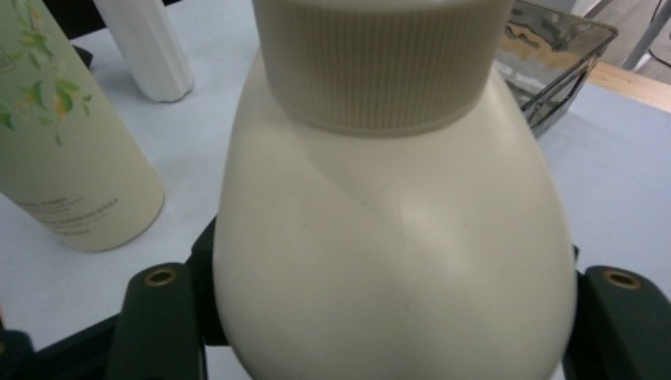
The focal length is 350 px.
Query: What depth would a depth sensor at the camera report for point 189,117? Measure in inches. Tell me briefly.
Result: The distance between the lens and point 189,117 is 13 in.
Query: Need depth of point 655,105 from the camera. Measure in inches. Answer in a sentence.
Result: Relative to the camera, point 655,105 sits at a depth of 14 in.
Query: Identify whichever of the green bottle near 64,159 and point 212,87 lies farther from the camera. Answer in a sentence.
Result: In terms of distance to the camera, between the green bottle near 64,159 and point 212,87 the larger belongs to point 212,87.
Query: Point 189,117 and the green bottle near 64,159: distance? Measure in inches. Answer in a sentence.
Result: A string stretched from point 189,117 to the green bottle near 64,159 would measure 6 in.
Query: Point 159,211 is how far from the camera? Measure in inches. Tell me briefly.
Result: Point 159,211 sits 11 in from the camera.
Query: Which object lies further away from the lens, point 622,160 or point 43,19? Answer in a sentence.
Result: Between point 622,160 and point 43,19, the one lying at greater depth is point 622,160.
